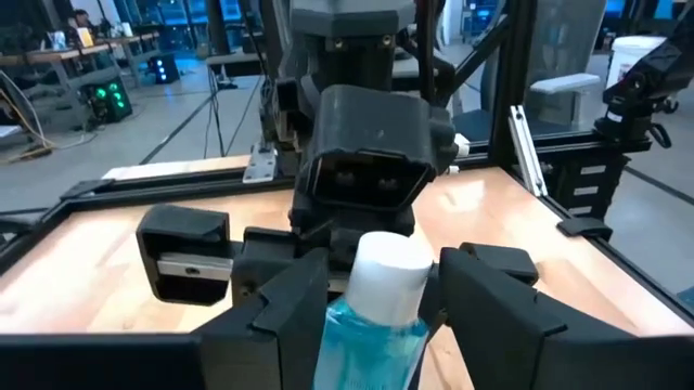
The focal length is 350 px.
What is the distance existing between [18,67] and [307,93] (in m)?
4.730

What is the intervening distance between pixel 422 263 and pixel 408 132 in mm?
62

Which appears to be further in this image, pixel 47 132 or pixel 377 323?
pixel 47 132

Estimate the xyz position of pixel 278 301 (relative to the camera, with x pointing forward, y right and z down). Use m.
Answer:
(0.070, -0.014, 0.021)

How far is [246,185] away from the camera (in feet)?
1.860

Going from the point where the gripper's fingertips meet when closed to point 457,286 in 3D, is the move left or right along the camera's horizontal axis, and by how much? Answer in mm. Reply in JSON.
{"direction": "right", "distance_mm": 18}

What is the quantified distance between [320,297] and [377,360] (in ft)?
0.105

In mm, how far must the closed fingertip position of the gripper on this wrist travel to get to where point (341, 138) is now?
53

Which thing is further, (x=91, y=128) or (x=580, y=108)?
(x=91, y=128)

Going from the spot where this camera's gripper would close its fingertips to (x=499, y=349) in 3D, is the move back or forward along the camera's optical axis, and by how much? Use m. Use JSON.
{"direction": "back", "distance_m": 0.038}

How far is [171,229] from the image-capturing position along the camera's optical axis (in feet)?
0.488

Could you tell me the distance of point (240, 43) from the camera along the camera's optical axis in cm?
113.3

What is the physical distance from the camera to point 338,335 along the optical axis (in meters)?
0.105

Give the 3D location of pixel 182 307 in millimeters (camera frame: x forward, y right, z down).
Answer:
(364, -174, 113)

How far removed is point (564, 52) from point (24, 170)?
3877mm

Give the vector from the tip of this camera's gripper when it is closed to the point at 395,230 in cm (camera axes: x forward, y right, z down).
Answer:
(6.9, 1.3, -0.3)

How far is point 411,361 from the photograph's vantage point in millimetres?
111

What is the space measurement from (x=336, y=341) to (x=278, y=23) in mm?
418

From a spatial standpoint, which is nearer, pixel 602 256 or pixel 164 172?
pixel 602 256

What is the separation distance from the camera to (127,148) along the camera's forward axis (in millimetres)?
3146

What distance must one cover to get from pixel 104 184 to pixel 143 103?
472.5cm

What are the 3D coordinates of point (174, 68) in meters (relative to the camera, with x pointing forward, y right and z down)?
(5.017, -2.530, -1.871)

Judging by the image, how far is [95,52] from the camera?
406.1 centimetres

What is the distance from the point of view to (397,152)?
0.140 metres

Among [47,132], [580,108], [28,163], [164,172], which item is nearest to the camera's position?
[164,172]

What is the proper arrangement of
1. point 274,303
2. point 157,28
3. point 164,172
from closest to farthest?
1. point 274,303
2. point 164,172
3. point 157,28

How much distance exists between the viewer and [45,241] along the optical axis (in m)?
0.486
